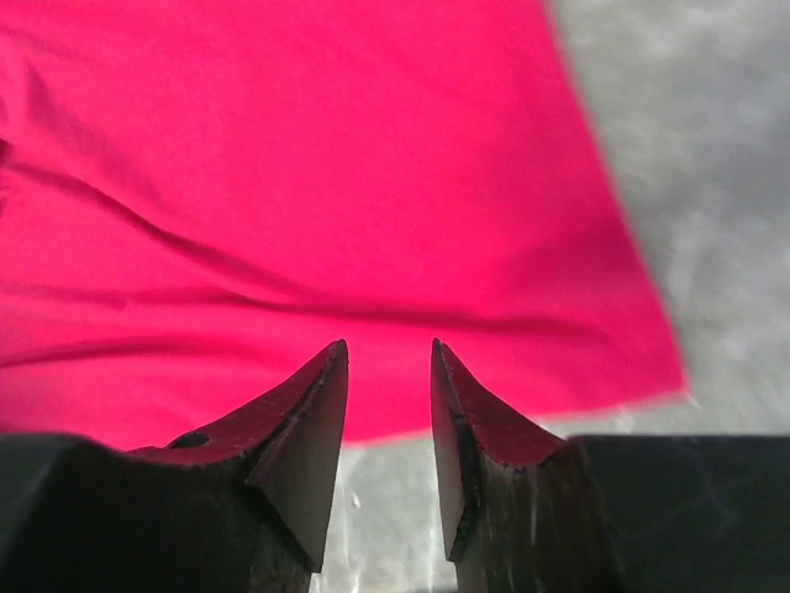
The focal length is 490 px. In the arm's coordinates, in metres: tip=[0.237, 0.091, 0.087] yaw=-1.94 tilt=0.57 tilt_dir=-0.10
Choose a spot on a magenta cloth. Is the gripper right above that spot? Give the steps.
Magenta cloth: at (245, 184)
Going straight down, the gripper lands at: (424, 279)
Error right in the image ≈ -0.084 m
Error up in the image ≈ 0.042 m
Image right, in the arm's axes = (cos(yaw), sin(yaw)) = (cos(-1.94), sin(-1.94)) = (-0.361, -0.933)
Image up, in the arm's axes = (-sin(yaw), cos(yaw)) = (0.933, -0.361)
Move = error right × image right + error up × image up = -0.084 × (-0.361, -0.933) + 0.042 × (0.933, -0.361) = (0.070, 0.063) m
New position = tip + move = (0.237, 0.091) + (0.070, 0.063) = (0.307, 0.154) m
Distance to move = √(0.070² + 0.063²) = 0.094 m
Lined up (within 0.02 m)? 0.094 ≥ 0.02, so no
